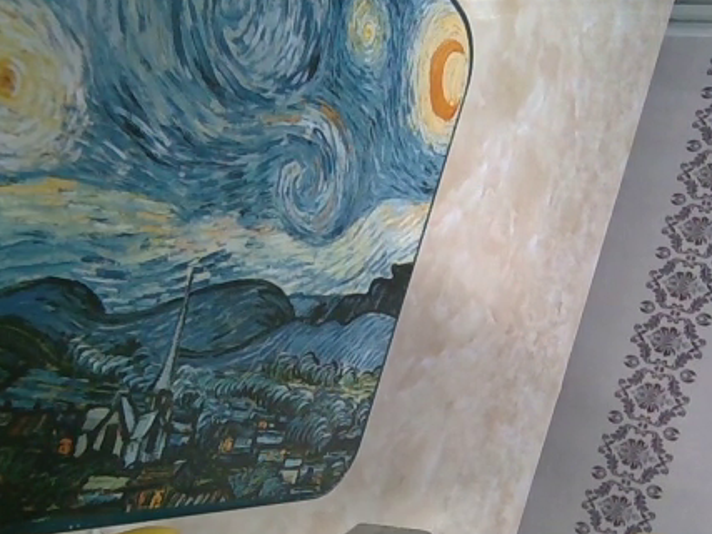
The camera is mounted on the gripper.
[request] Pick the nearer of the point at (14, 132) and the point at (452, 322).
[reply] the point at (14, 132)
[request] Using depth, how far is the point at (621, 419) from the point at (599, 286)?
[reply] roughly 14.3 centimeters
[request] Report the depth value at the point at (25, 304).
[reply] roughly 9.1 centimeters
